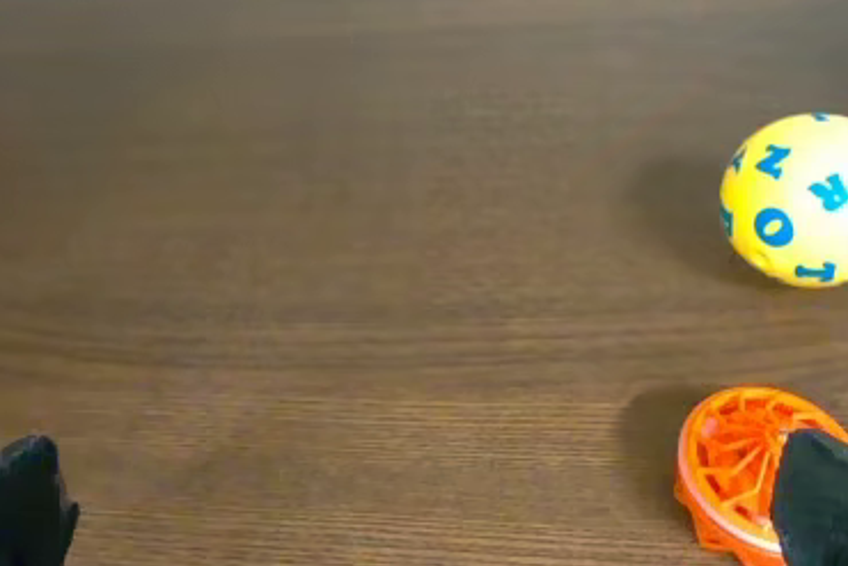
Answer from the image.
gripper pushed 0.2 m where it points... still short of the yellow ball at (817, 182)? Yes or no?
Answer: No
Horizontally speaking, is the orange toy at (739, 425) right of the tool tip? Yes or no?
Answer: Yes
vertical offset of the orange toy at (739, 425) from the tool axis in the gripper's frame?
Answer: Down: 3.4 in
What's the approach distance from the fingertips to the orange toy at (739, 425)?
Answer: About 4.1 in
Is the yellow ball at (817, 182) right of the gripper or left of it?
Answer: Right
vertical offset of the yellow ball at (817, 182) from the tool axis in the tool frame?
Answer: Down: 1.2 in
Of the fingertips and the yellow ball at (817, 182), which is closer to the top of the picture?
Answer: The yellow ball at (817, 182)
